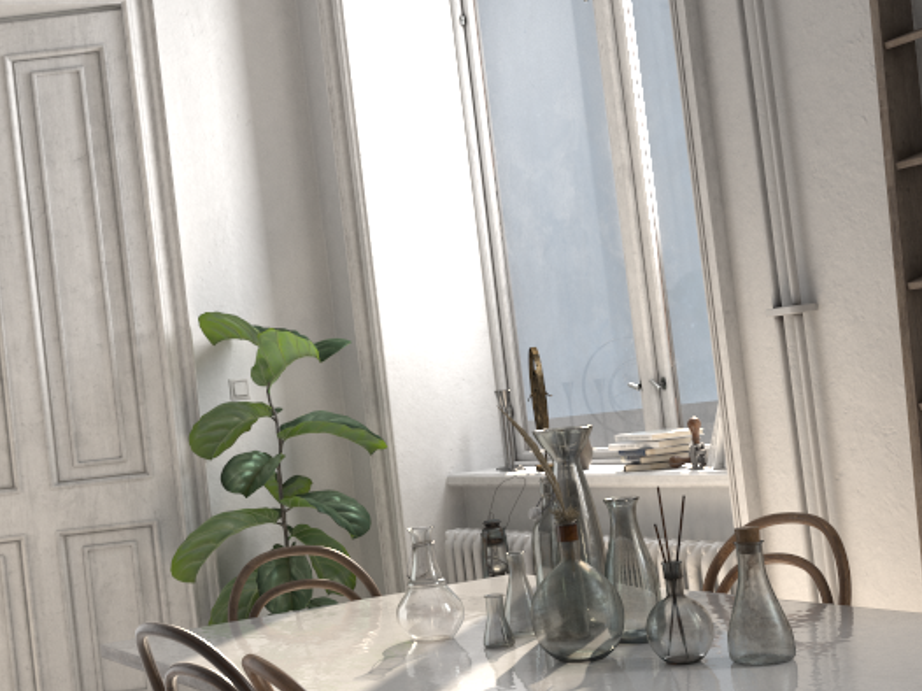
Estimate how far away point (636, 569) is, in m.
2.724
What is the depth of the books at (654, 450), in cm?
482.3
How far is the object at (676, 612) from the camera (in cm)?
253.2
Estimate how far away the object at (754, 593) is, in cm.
246.8
